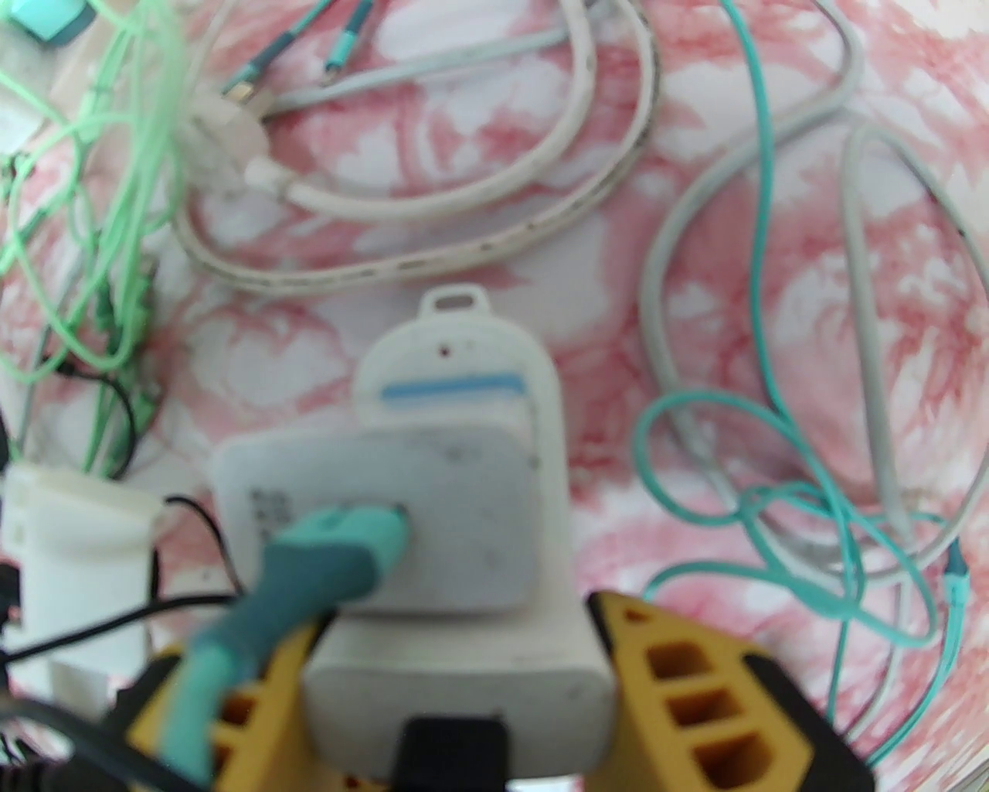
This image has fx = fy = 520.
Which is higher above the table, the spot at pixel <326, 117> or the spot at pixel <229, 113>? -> The spot at pixel <229, 113> is higher.
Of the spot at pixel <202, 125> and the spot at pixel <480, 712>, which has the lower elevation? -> The spot at pixel <202, 125> is lower.
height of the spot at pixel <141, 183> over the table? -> It's 53 millimetres up.
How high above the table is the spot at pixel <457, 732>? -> Its height is 98 millimetres.
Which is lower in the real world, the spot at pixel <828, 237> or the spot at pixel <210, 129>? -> It's the spot at pixel <828, 237>.
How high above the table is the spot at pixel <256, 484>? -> Its height is 83 millimetres.
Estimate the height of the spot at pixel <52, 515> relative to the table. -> Its height is 85 millimetres.
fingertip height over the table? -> I'd estimate 59 millimetres.
